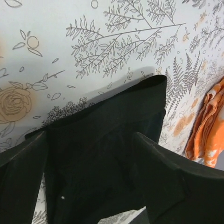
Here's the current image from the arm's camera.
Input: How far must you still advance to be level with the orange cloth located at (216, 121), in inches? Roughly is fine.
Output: Something like 6 inches.
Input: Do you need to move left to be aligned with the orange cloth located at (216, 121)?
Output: no
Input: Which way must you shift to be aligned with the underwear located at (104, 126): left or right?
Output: I'd say right.
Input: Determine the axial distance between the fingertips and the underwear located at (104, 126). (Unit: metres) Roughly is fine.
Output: Looks like 0.02 metres.
